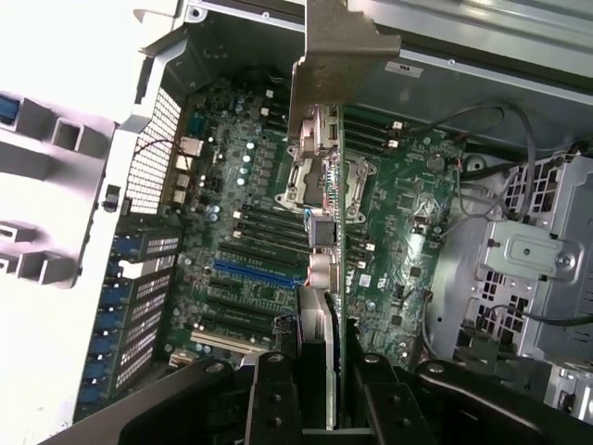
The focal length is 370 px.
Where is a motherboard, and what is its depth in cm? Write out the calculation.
Position in the image: (244, 194)
Endpoints: (176, 213), (434, 267)
Span in the image = sqrt((434 - 176)^2 + (267 - 213)^2) = 264 px
Actual span ≈ 29.4 cm
Distance from the camera = focal length * actual span / span in the image = 370 * 29.4 / 264 = 41.2 cm
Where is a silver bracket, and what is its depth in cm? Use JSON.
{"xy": [345, 46], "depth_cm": 9.8}
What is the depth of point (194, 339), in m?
0.399
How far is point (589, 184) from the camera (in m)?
0.332
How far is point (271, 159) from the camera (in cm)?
40.8
